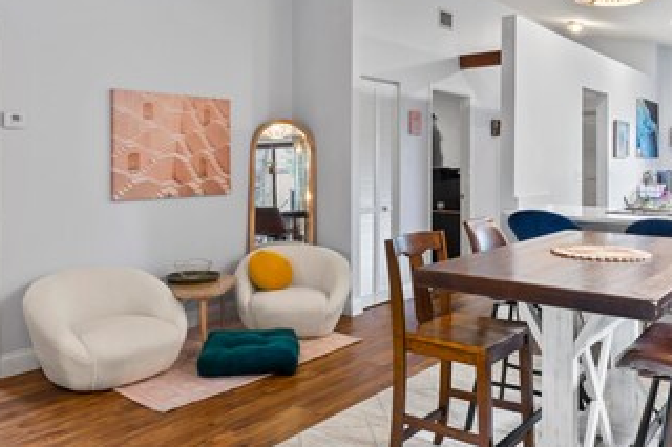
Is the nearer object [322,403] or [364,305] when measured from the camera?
[322,403]

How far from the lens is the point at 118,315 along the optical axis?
13.4 feet

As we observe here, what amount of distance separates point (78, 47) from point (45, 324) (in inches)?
67.7

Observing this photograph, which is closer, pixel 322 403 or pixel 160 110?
pixel 322 403

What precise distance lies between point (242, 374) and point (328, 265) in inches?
49.4

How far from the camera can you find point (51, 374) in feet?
12.1

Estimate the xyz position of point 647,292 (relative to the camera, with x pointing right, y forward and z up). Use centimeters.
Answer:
(94, 193, -20)

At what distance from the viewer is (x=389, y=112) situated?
5.87 meters

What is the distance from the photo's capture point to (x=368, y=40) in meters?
5.41

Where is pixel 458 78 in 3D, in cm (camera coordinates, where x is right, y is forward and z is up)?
(131, 677, 155)

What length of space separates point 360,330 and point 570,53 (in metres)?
3.47

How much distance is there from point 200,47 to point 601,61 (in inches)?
183

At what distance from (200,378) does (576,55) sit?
483cm

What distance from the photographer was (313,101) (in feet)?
17.7

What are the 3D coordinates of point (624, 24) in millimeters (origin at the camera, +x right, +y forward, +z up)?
(3449, 7494, 2386)

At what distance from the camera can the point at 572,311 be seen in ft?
7.17

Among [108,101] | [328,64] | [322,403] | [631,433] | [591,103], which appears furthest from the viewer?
[591,103]

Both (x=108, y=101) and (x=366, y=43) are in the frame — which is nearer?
(x=108, y=101)

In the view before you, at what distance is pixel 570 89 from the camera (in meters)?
6.24

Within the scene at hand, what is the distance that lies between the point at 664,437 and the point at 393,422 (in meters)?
0.99

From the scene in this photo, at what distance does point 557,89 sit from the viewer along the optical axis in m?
5.94

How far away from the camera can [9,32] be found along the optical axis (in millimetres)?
3764

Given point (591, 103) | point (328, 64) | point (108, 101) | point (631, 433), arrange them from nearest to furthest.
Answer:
point (631, 433) → point (108, 101) → point (328, 64) → point (591, 103)
